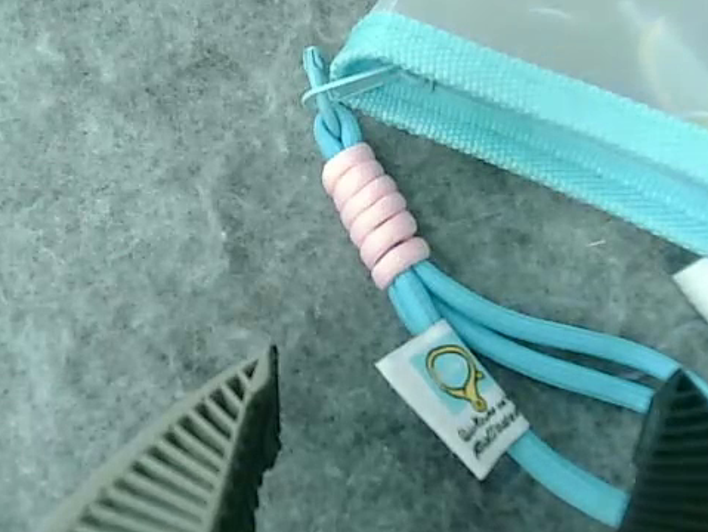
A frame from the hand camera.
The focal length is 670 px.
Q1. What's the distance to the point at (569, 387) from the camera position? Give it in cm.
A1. Roughly 14.6 centimeters from the viewpoint.

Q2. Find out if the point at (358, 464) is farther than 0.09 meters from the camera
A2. yes

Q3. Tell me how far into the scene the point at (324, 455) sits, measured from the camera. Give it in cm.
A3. The camera is 14.7 centimeters from the point at (324, 455).

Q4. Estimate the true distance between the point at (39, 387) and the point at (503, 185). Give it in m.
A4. ~0.121 meters

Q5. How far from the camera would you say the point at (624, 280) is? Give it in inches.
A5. Maybe 6.1 inches.

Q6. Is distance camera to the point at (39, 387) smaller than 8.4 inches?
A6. yes

